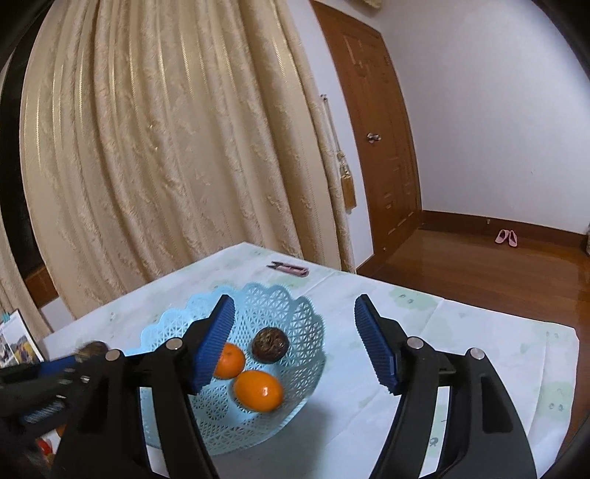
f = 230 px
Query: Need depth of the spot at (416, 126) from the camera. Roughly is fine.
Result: Estimated at 70 in.
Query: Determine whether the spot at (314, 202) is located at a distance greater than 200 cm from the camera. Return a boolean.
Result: false
